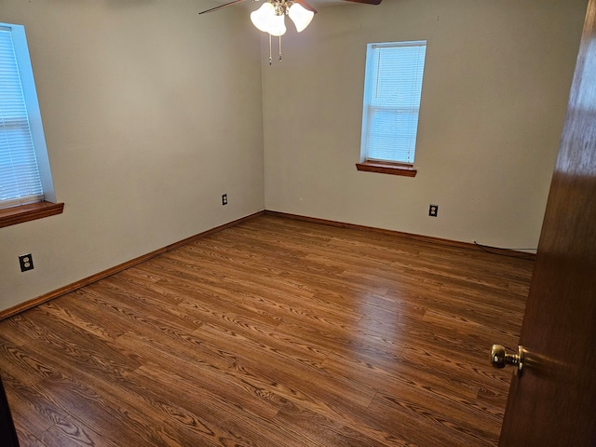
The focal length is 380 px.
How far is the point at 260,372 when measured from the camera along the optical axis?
2.03 m

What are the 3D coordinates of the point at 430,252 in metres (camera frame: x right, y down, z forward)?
(1.26, 0.28, 3.64)

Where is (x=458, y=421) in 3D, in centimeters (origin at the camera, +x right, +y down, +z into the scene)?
(72, 89, 173)

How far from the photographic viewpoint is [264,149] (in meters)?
4.57

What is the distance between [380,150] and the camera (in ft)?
13.2

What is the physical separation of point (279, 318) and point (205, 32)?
2670mm

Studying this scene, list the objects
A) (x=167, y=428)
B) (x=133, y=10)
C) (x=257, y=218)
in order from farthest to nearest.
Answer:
(x=257, y=218)
(x=133, y=10)
(x=167, y=428)

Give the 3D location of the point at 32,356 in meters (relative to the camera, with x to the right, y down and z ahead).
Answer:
(-1.47, 0.73, 2.13)

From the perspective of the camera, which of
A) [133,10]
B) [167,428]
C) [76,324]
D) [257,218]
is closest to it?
[167,428]

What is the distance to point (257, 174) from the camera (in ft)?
15.0

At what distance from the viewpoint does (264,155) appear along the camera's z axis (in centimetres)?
459

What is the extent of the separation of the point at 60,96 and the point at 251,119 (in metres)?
2.05

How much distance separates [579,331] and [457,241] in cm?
342

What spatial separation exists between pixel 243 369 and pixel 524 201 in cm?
284

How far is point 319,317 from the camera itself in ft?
8.36

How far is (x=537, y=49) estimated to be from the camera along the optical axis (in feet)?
9.97

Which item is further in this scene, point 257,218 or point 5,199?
point 257,218

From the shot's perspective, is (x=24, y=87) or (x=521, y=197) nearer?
(x=24, y=87)

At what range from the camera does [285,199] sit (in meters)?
4.64

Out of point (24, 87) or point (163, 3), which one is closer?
point (24, 87)

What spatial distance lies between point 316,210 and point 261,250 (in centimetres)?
106

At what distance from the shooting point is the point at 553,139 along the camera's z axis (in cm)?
317

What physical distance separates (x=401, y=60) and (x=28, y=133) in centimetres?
312
